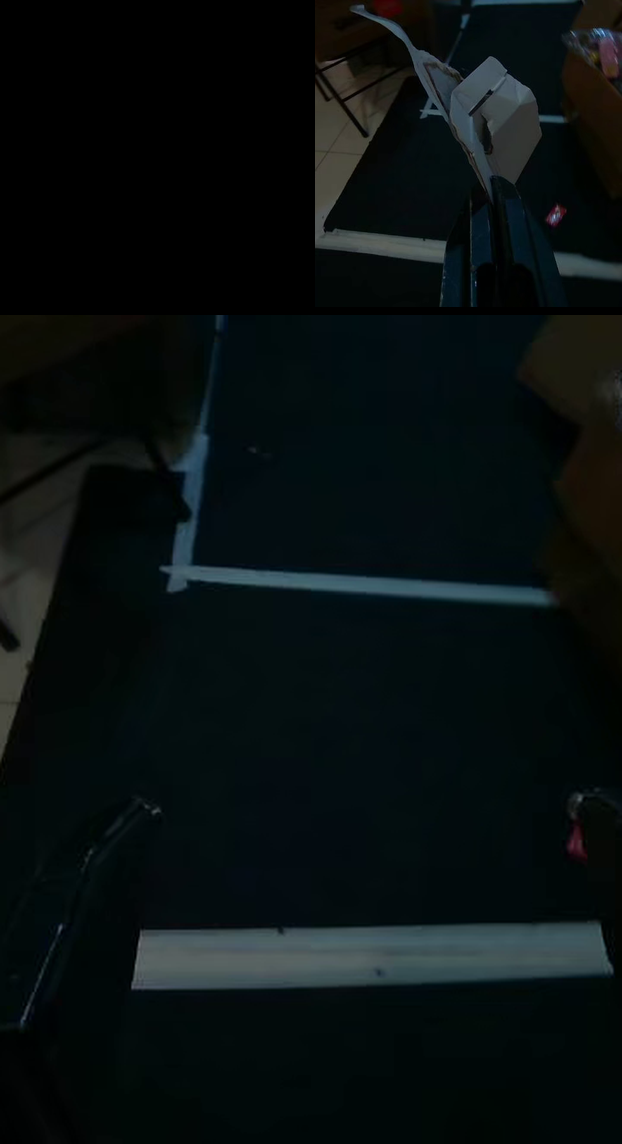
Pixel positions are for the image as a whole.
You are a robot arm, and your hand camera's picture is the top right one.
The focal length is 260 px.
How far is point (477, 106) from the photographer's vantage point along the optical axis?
123mm

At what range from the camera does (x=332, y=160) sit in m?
1.148

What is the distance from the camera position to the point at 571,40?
88.1 cm

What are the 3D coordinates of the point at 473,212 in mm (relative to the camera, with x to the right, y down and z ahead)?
(2, 18, 80)

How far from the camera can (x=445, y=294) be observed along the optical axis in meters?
0.064

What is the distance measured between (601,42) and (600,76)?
0.105 meters

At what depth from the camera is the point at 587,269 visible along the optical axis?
2.469 feet

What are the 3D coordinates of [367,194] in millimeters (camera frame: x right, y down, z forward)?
(-384, 157, 1000)

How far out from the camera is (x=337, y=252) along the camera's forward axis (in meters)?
0.871

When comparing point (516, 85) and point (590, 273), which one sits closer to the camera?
point (516, 85)

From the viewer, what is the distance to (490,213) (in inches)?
3.19

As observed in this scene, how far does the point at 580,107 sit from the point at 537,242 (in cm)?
96.6

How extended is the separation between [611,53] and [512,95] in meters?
0.807

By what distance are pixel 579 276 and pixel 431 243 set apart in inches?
17.57

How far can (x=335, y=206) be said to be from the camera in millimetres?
985

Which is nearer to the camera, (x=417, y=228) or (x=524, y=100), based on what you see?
(x=524, y=100)
